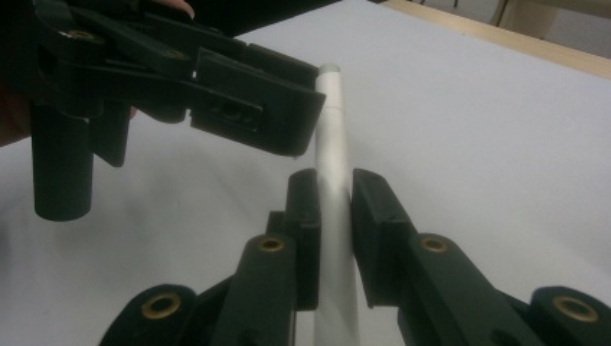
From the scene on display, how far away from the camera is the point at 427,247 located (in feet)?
0.223

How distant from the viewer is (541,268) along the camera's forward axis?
169 millimetres

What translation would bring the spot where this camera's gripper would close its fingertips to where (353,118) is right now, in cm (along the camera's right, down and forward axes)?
(3.4, -5.4, 16.3)

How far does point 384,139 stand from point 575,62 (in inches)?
11.03

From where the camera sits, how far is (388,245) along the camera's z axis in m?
0.072

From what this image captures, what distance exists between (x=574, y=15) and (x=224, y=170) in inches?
90.31

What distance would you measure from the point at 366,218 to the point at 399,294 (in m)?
0.020

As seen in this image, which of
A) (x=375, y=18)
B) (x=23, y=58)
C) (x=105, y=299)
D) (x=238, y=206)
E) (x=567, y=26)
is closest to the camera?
(x=23, y=58)

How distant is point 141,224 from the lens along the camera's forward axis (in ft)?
0.689

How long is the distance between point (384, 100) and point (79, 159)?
0.785ft

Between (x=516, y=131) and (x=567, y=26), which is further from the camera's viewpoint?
(x=567, y=26)

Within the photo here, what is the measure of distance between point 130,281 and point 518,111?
318 millimetres

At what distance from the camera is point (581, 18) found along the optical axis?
5.537 ft

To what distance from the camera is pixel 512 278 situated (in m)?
0.166

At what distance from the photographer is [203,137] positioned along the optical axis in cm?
27.1

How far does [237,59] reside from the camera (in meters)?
0.158

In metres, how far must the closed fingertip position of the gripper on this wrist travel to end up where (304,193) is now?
0.029

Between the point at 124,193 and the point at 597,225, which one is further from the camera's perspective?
the point at 124,193

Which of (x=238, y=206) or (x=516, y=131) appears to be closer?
(x=238, y=206)

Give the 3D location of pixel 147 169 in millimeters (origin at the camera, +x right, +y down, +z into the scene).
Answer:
(-124, -3, 247)

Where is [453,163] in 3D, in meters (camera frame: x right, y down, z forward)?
(0.108, -0.007, 0.229)

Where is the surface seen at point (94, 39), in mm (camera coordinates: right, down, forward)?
(-54, -34, 80)

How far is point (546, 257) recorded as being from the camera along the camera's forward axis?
17.3 centimetres

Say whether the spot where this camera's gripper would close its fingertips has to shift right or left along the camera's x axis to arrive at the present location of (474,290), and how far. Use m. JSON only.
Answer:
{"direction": "right", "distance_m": 0.021}

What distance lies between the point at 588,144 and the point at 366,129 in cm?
16.4

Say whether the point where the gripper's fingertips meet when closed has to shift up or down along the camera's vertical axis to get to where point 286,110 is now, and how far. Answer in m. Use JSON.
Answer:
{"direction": "up", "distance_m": 0.026}

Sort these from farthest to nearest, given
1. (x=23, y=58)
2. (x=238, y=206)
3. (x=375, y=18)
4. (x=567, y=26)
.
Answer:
(x=567, y=26) → (x=375, y=18) → (x=238, y=206) → (x=23, y=58)
